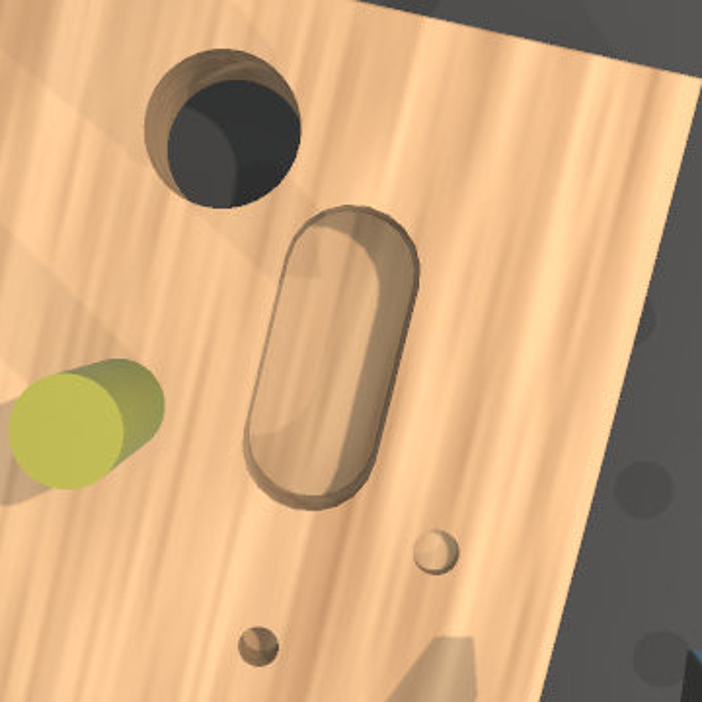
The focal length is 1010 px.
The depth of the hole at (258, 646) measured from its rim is 0.4 inches.
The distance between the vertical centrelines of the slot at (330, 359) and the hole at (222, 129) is 1.9 inches.
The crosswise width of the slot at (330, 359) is 1.0 inches.
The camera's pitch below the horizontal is 87 degrees.
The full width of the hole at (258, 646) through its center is 0.3 inches.
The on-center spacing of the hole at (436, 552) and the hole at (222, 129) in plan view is 3.6 inches.
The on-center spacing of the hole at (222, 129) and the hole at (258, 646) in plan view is 4.0 inches.
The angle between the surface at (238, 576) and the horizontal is 0 degrees.
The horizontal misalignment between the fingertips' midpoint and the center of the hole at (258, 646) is 0.8 inches.
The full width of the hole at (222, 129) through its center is 1.2 inches.
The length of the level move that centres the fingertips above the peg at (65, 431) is 2.1 inches.
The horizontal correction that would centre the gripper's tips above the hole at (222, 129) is 3.4 inches.
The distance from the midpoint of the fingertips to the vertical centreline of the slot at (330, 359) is 1.6 inches.
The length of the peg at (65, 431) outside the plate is 1.5 inches.
